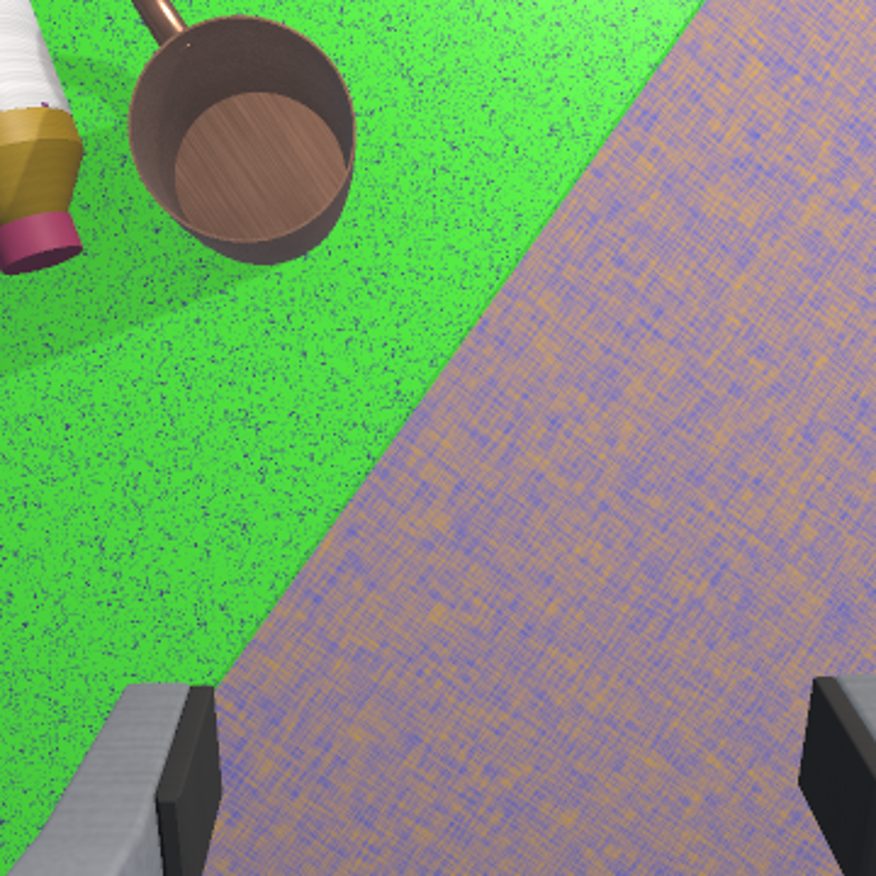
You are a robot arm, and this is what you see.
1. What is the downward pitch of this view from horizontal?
85°
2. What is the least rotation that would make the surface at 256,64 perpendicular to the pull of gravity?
88°
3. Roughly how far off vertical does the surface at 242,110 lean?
89°
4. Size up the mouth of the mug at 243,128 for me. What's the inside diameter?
72 mm
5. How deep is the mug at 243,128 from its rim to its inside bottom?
75 mm
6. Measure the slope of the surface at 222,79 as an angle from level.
87°
